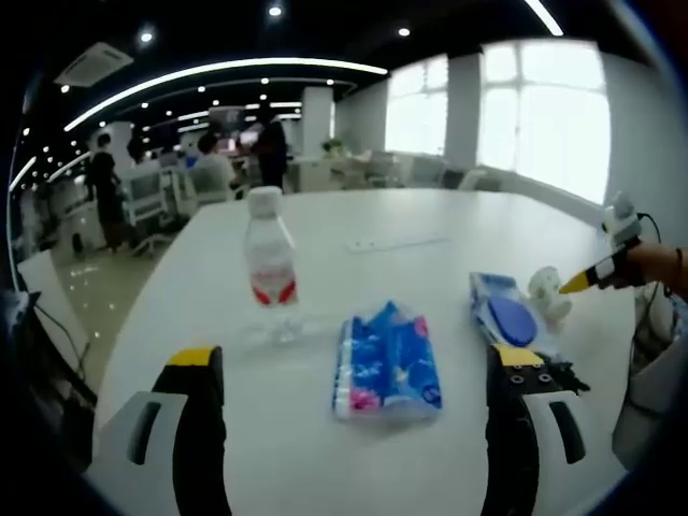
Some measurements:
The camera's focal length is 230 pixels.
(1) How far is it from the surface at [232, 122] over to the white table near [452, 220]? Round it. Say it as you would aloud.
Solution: three hundred five centimetres
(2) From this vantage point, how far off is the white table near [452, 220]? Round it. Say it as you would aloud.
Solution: seventy-one centimetres
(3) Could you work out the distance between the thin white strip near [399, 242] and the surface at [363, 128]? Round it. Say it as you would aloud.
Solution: five hundred twenty-five centimetres
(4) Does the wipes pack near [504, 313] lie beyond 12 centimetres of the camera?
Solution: yes
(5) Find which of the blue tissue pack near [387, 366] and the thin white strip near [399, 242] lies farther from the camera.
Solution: the thin white strip
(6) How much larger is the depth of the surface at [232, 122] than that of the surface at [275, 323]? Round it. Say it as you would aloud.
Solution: two hundred eleven centimetres
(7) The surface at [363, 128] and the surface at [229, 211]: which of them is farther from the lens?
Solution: the surface at [363, 128]
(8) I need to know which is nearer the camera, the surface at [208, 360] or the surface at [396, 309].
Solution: the surface at [208, 360]
